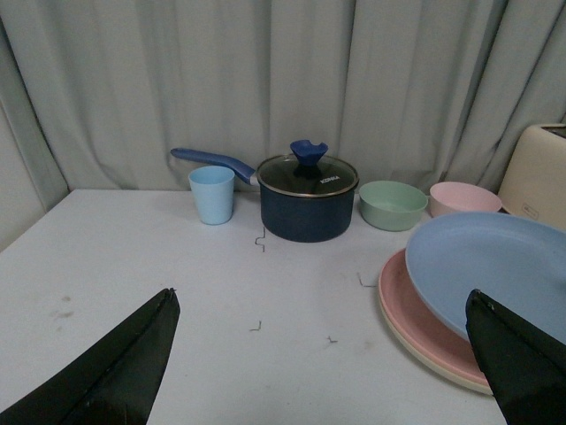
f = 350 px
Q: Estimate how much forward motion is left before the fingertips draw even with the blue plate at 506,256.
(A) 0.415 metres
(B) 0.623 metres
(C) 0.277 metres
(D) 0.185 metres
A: (C) 0.277 metres
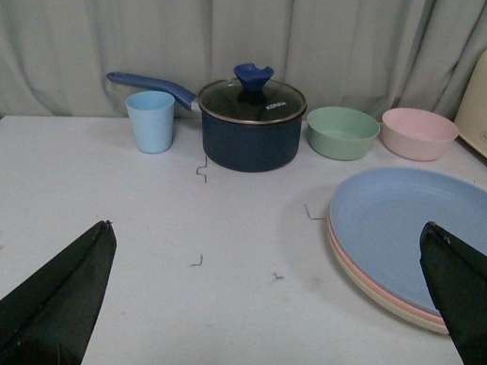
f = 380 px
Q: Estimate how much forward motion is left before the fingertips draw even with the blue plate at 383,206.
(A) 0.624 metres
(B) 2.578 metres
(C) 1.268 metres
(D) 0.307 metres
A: (D) 0.307 metres
